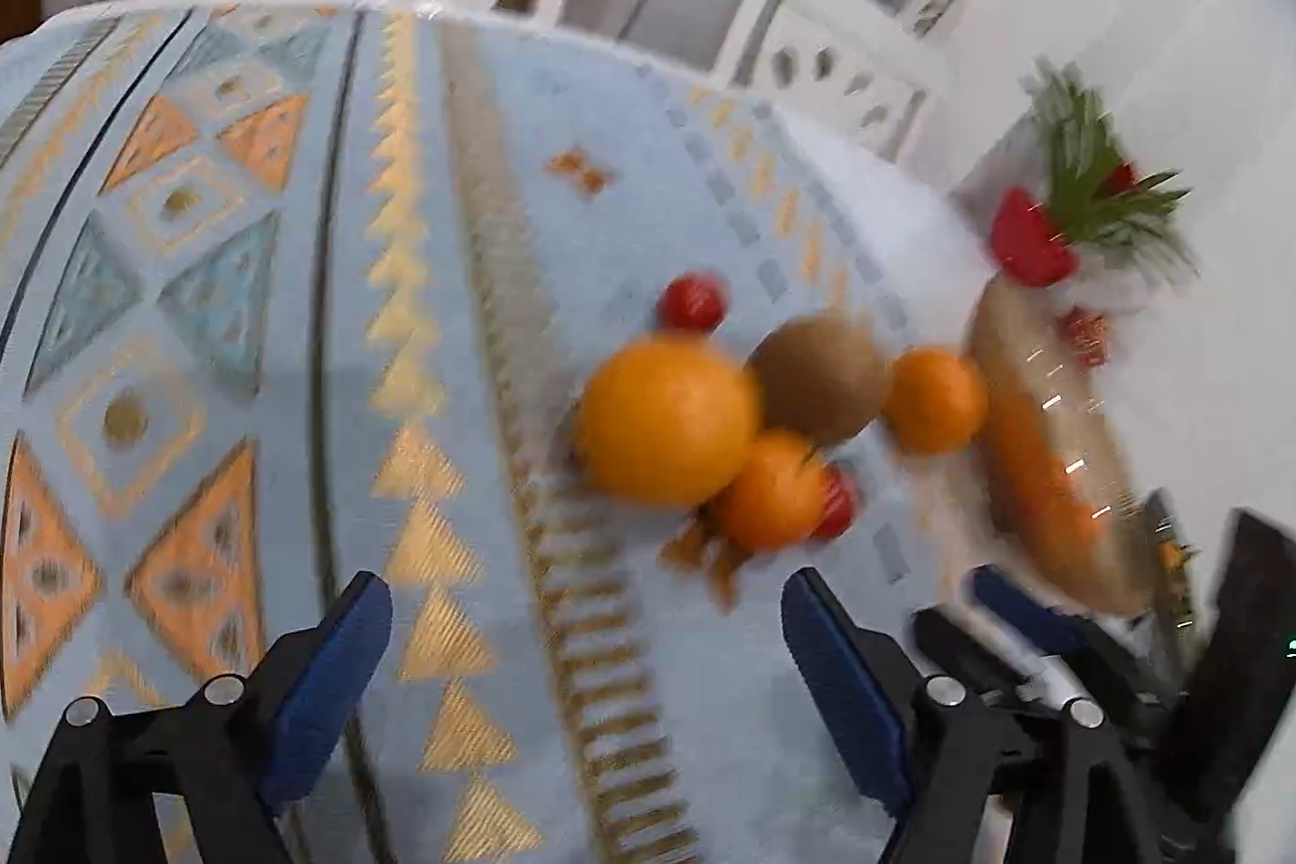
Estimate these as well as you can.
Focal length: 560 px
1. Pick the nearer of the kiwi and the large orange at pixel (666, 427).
the large orange
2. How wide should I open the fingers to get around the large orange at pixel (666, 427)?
5.2cm
